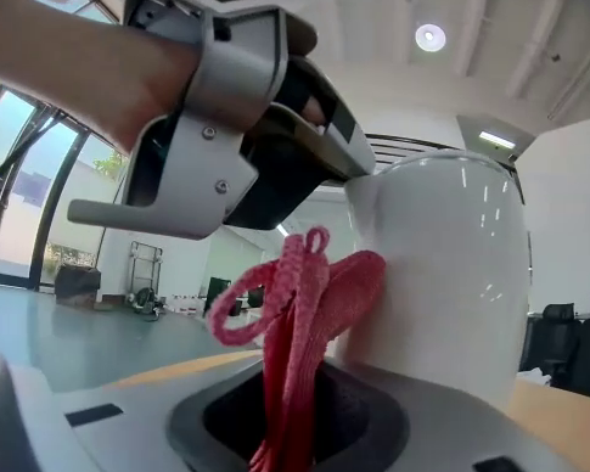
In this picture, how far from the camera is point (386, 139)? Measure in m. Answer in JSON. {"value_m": 2.94}
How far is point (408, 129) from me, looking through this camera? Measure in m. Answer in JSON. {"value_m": 3.03}
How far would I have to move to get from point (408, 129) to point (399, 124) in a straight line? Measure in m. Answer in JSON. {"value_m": 0.19}
